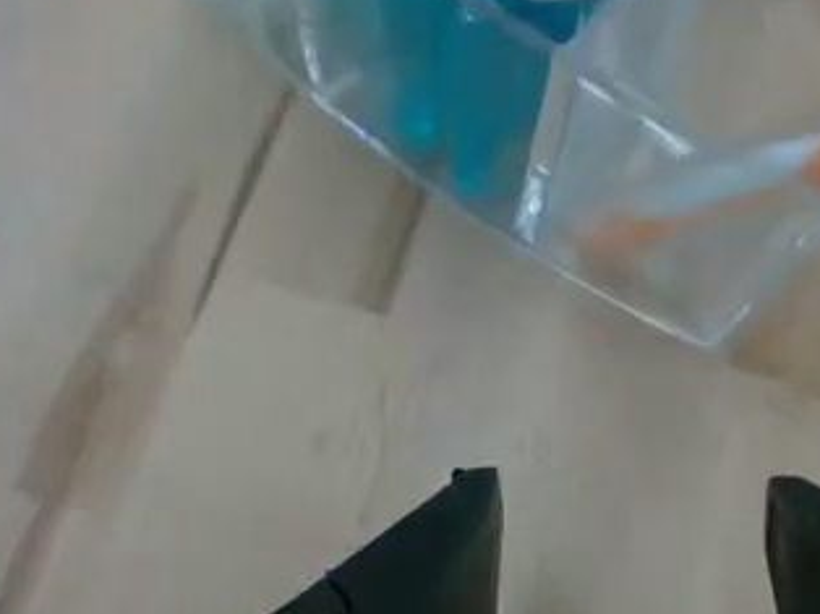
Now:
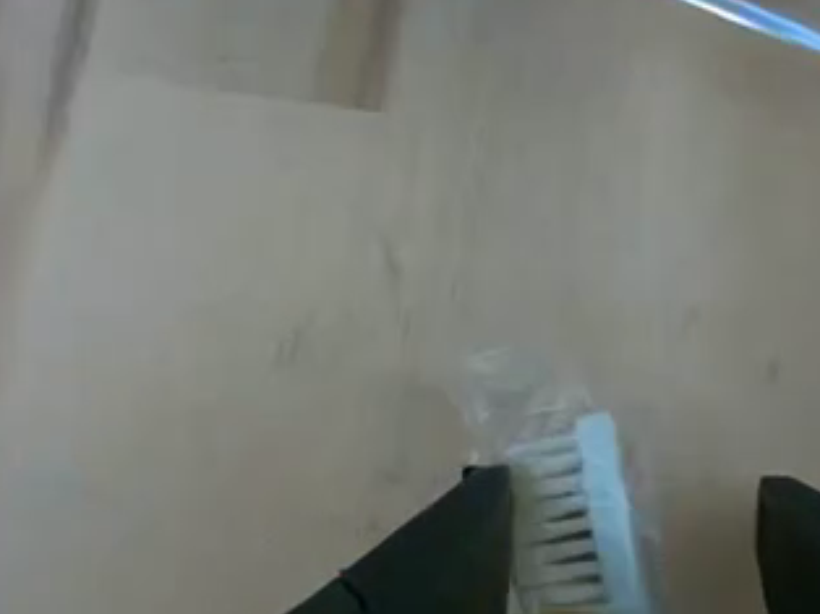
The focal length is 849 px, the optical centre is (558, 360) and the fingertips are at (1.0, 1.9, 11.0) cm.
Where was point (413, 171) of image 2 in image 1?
[399, 355]
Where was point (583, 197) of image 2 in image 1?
[493, 381]
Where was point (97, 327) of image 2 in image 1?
[210, 415]
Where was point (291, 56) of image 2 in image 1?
[340, 278]
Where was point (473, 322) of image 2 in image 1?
[420, 442]
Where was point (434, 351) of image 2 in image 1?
[397, 454]
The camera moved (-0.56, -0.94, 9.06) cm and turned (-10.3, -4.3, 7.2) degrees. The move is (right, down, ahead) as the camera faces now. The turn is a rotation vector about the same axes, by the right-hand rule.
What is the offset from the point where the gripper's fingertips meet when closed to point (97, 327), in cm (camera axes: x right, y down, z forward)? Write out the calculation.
In image 1: (210, 415)
Lens distortion: small
With the camera's turn undone = (210, 415) rotated by (10.3, 4.3, -7.2) degrees = (282, 301)
Disparity in x = 282 - 97 = 185 px
Pixels from centre = 282 - 558 = -276 px
Depth = (focal length * move right - pixels from centre * move ahead) / disparity = (849 * (-0.56) - (-276) * 9.06) / 185 = (-475.44 - (-2500.56)) / 185 = 2025.12 / 185 = 10.9 cm
Right of the camera = (x - centre x) * depth / focal length = (97 - 558) * 10.9 / 849 = -5.9 cm
Down from the camera = (y - centre y) * depth / focal length = (327 - 360) * 10.9 / 849 = -0.4 cm
Offset = (right, down, depth) - fingertips = (-5.9, -0.4, 10.9) - (1.0, 1.9, 11.0) = (-6.9, -2.3, -0.1) cm
Between the fingers? no
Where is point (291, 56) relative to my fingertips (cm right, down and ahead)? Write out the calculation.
In image 1: (340, 278)
Lens distortion: small
With the camera's turn undone = (340, 278) rotated by (10.3, 4.3, -7.2) degrees = (383, 148)
Disparity in x = 383 - 291 = 92 px
Pixels from centre = 383 - 558 = -175 px
Depth = (focal length * move right - pixels from centre * move ahead) / disparity = (849 * (-0.56) - (-175) * 9.06) / 92 = (-475.44 - (-1585.5)) / 92 = 1110.06 / 92 = 12.1 cm
Right of the camera = (x - centre x) * depth / focal length = (291 - 558) * 12.1 / 849 = -3.8 cm
Down from the camera = (y - centre y) * depth / focal length = (56 - 360) * 12.1 / 849 = -4.3 cm
Offset = (right, down, depth) - fingertips = (-3.8, -4.3, 12.1) - (1.0, 1.9, 11.0) = (-4.8, -6.2, 1.1) cm
Between the fingers? no
